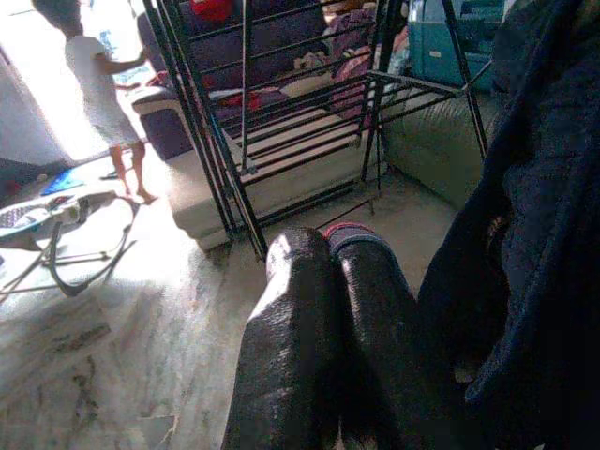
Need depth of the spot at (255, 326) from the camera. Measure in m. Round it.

0.07 m

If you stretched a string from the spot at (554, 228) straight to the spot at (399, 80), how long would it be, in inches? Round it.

32 in

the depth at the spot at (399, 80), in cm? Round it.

86 cm

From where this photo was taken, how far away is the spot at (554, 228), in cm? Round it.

13 cm

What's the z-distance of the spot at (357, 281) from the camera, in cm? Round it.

7 cm

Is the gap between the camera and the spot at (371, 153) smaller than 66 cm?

no

